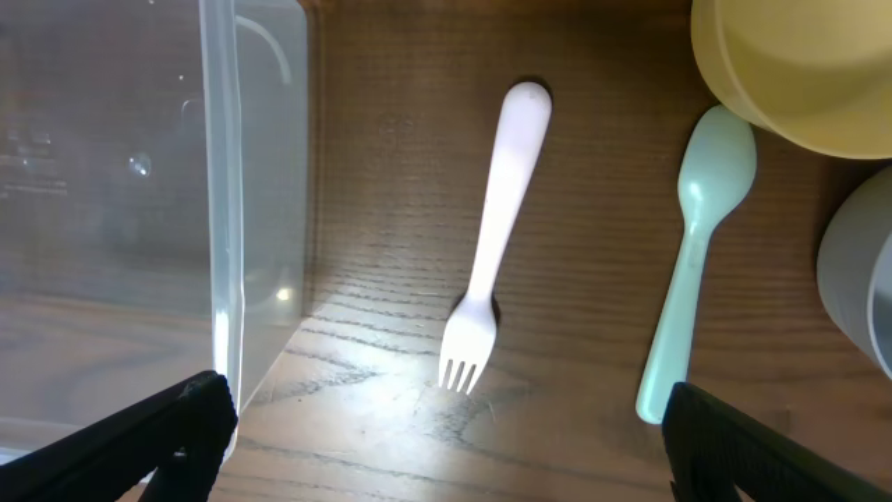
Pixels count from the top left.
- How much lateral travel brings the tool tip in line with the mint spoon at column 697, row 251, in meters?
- To be in line with the mint spoon at column 697, row 251, the fingertips should slide 0.120 meters right.
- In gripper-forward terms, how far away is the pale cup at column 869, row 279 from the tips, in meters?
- In the pointing direction, the distance still to close between the jaws and the pale cup at column 869, row 279 is 0.080 meters.
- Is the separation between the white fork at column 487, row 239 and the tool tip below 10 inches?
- yep
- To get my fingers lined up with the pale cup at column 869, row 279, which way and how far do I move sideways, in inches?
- To line the gripper up with the pale cup at column 869, row 279, it needs to move 6.4 inches right.
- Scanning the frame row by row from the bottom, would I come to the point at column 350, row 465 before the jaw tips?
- Yep.
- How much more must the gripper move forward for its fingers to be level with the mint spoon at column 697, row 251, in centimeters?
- Counting only the direction the gripper points, the mint spoon at column 697, row 251 is ahead of the jaw tips by 12.2 centimeters.
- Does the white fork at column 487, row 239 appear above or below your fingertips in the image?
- In the image, the white fork at column 487, row 239 is above the fingertips.
